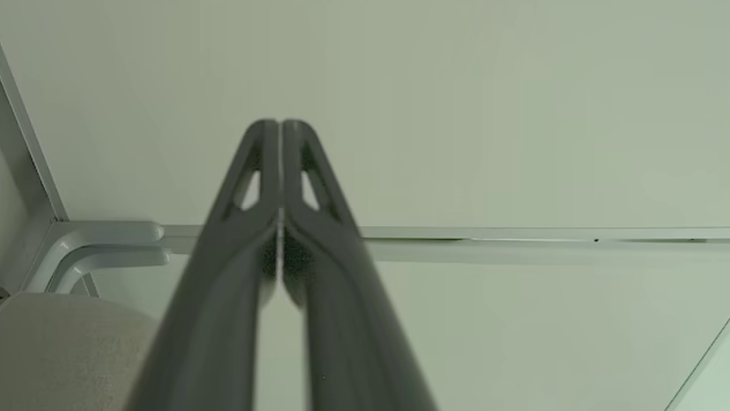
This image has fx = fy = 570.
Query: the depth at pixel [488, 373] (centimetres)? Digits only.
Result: 127
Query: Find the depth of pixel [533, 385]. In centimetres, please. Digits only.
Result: 131
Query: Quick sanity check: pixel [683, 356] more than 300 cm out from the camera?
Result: no
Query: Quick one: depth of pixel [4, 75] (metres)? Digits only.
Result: 0.73
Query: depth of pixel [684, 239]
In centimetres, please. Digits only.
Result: 103
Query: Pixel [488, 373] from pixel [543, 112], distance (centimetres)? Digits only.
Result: 64
